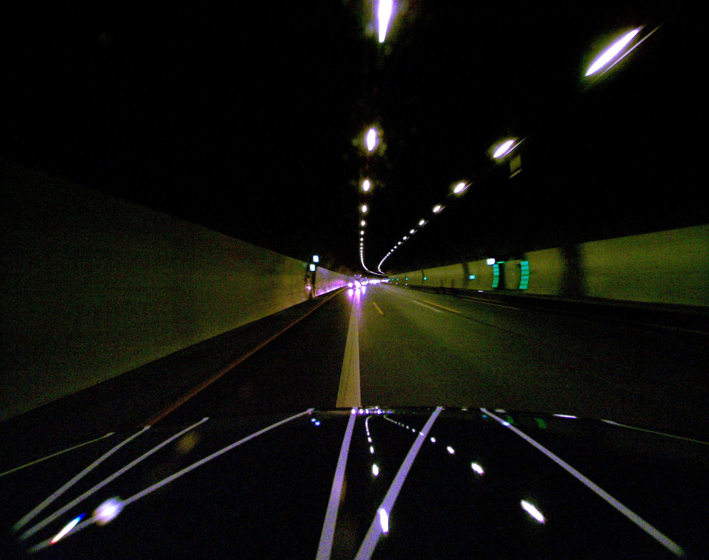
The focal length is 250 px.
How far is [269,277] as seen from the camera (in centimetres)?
1208

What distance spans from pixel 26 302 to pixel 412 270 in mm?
58837

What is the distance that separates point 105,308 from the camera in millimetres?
4206

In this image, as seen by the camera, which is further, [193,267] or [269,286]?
[269,286]

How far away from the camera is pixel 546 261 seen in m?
16.6

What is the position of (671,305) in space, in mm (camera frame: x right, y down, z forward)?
(11733, 852, 9247)

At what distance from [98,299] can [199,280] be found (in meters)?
2.68

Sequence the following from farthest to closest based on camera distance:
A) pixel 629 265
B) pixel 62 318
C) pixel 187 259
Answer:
1. pixel 629 265
2. pixel 187 259
3. pixel 62 318

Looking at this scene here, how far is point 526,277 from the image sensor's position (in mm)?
18609

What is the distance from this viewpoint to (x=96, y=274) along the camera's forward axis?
4.08 meters

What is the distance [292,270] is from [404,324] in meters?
9.55

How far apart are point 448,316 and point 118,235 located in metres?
9.90

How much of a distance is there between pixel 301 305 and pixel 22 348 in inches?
530

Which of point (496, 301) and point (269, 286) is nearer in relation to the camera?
point (269, 286)

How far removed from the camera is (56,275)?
3531 millimetres

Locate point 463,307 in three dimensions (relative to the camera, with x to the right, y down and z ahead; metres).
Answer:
(5.37, 1.22, 12.40)

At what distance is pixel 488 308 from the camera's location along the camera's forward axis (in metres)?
11.6

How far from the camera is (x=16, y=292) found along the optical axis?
312 centimetres

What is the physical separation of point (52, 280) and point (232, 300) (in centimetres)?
497

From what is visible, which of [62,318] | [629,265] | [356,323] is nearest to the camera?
[62,318]

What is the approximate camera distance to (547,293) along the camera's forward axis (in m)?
15.7

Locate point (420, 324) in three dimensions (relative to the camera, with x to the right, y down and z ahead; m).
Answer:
(2.23, 1.43, 8.55)

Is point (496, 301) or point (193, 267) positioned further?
point (496, 301)
